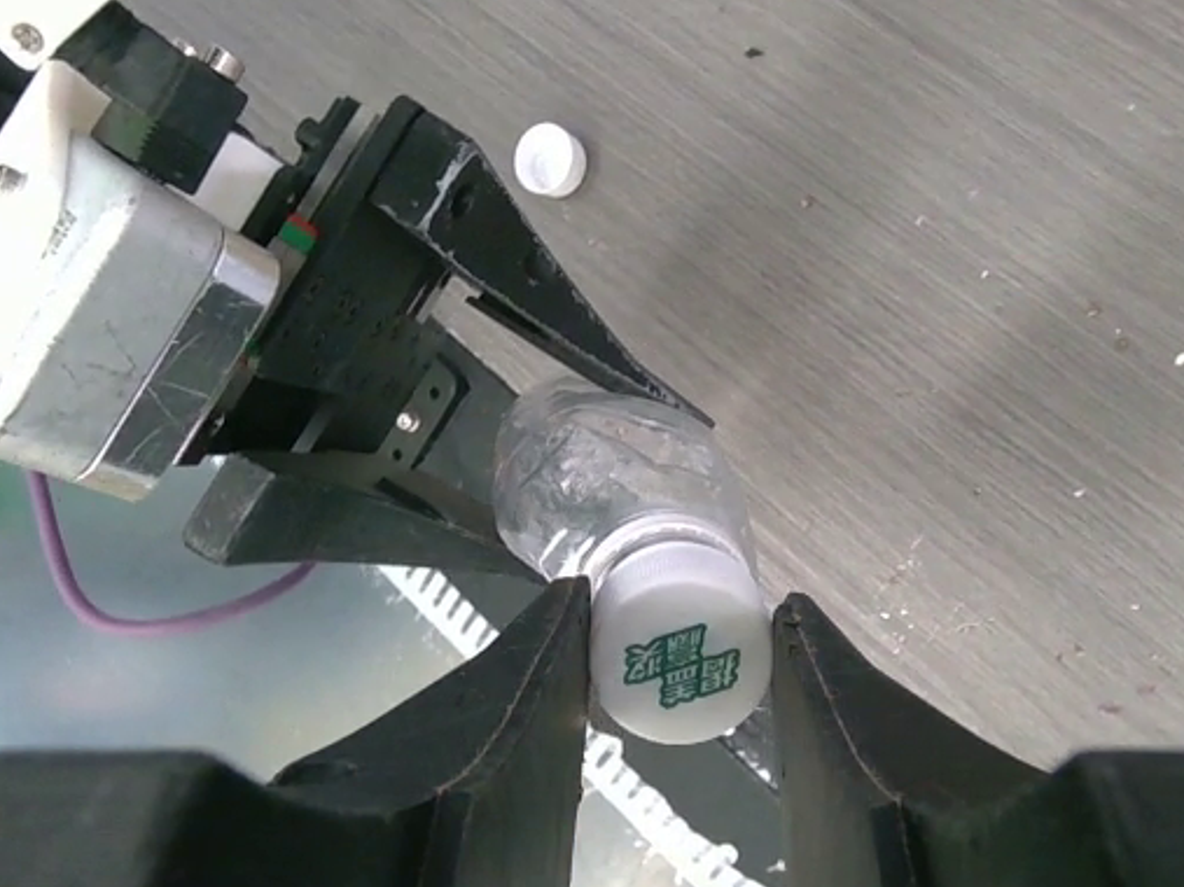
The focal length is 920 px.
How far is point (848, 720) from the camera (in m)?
0.090
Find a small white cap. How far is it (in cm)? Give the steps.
Position in the image: (549, 162)
Edge pixels: (516, 149), (585, 172)
Apparent size = √((585 - 516)² + (172 - 149)²) = 73 px
True size ≈ 3.4 cm
Distance from the camera = focal length · true size / apparent size = 920 · 3.4 / 73 = 42.8 cm
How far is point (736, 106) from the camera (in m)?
0.393
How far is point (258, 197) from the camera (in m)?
0.168
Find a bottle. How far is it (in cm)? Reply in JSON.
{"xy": [613, 491], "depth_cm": 17.7}
